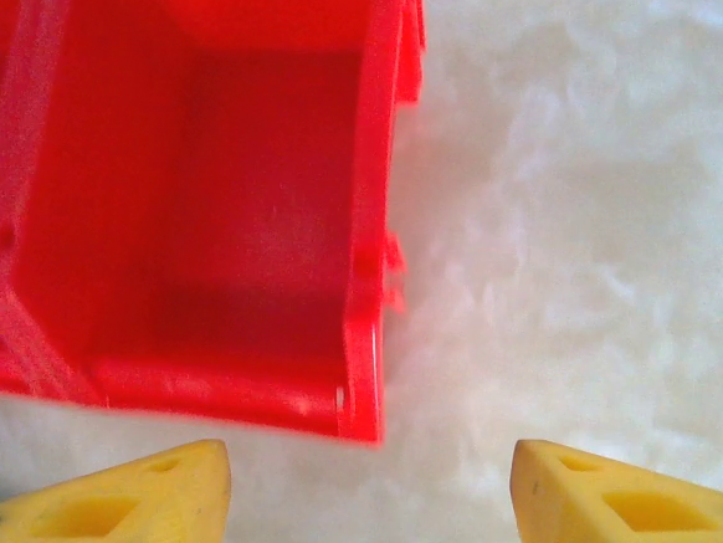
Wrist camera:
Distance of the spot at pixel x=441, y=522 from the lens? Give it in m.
0.190
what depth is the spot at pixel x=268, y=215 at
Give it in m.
0.220
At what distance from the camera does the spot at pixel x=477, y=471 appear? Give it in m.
0.191
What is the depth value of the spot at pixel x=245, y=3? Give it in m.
0.205
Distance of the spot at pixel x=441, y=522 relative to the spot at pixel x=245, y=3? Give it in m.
0.227
